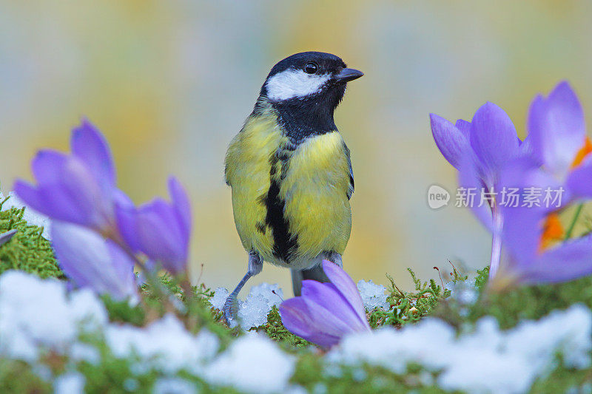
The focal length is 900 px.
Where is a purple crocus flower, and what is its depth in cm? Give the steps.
Position in the image: (480, 160)
Edge pixels: (476, 111), (493, 274)
Size in the image = sqrt((493 - 476)^2 + (274 - 111)^2) = 164 px
Real size ≈ 6.2 cm
Distance from the camera = focal length * real size / size in the image = 900 * 6.2 / 164 = 34.0 cm
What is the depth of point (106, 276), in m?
0.321
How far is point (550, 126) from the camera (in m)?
0.314
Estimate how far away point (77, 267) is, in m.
0.319
